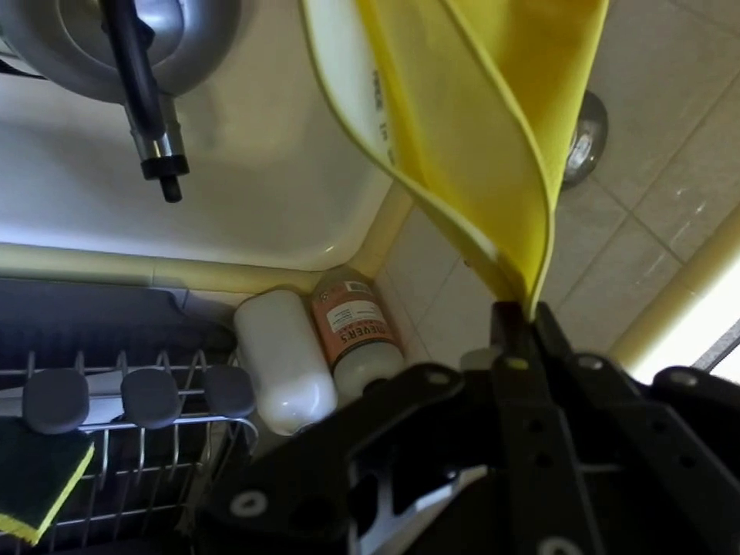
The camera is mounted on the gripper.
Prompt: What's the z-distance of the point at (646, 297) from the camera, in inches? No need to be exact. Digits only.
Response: 13

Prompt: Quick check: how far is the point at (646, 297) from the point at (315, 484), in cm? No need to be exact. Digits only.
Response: 30

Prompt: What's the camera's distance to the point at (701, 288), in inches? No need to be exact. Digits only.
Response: 12

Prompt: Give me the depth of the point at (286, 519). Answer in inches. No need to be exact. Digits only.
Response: 3

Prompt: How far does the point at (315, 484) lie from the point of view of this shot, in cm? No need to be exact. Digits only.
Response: 9

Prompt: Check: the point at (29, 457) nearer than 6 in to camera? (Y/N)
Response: N

